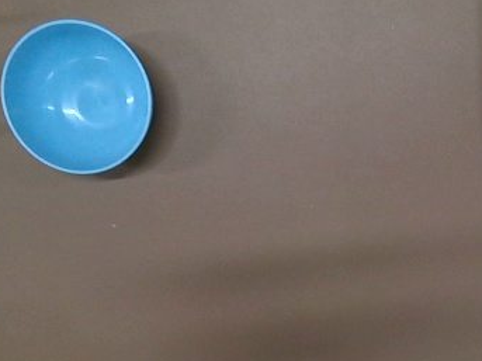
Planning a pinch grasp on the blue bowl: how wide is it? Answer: 12.9 centimeters
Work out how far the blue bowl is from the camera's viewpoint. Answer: 51.8 centimeters
